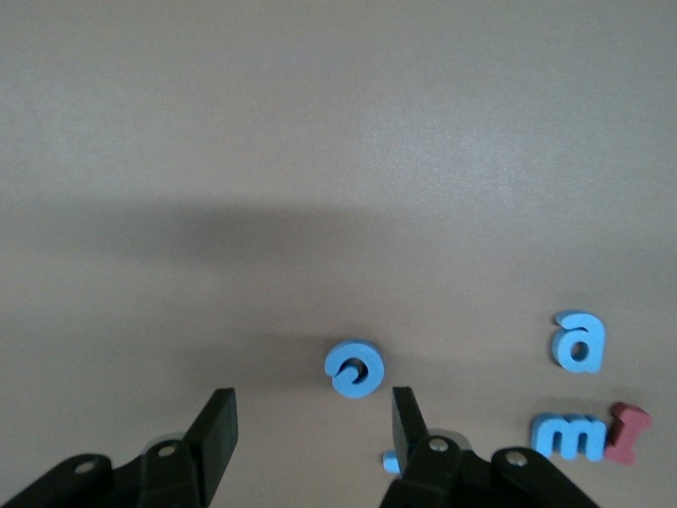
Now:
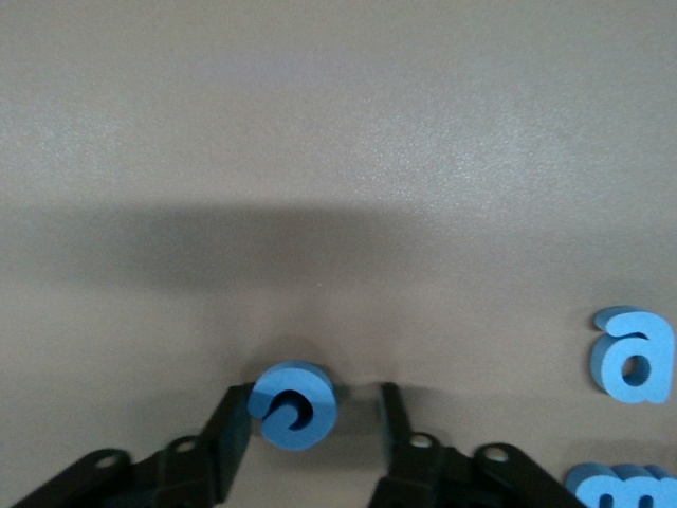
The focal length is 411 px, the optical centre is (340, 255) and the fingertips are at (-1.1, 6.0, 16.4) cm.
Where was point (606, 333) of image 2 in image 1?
[562, 327]
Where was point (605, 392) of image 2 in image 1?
[560, 365]
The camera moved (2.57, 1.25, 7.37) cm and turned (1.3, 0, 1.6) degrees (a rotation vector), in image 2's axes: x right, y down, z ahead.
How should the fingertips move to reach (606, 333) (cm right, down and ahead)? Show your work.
Same point in image 1: (562, 327)
Lens distortion: small
Without the rotation = (562, 327) rotated by (-1.3, 0, -1.6) degrees = (565, 330)
Shift in x = 565 - 606 = -41 px
Pixels from centre = 565 - 340 = 225 px
Depth = (focal length × move right - pixels from centre × move ahead) / shift = (411 × 2.57 - 225 × 7.37) / (-41) = (1056.27 - 1658.25) / (-41) = -601.98 / (-41) = 14.7 cm
Right of the camera ≈ 9.7 cm
Down from the camera ≈ 2.8 cm
Offset = (right, down, depth) - fingertips = (9.7, 2.8, 14.7) - (-1.1, 6.0, 16.4) = (10.8, -3.2, -1.7) cm
Between the fingers? no
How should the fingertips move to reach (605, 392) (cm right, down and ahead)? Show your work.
Same point in image 1: (560, 365)
Lens distortion: small
Without the rotation = (560, 365) rotated by (-1.3, 0, -1.6) degrees = (564, 369)
Shift in x = 564 - 605 = -41 px
Pixels from centre = 564 - 340 = 224 px
Depth = (focal length × move right - pixels from centre × move ahead) / shift = (411 × 2.57 - 224 × 7.37) / (-41) = (1056.27 - 1650.88) / (-41) = -594.61 / (-41) = 14.5 cm
Right of the camera = (x - centre x) × depth / focal length = (605 - 340) × 14.5 / 411 = 9.3 cm
Down from the camera = (y - centre y) × depth / focal length = (392 - 255) × 14.5 / 411 = 4.8 cm
Offset = (right, down, depth) - fingertips = (9.3, 4.8, 14.5) - (-1.1, 6.0, 16.4) = (10.4, -1.2, -1.9) cm
Between the fingers? no
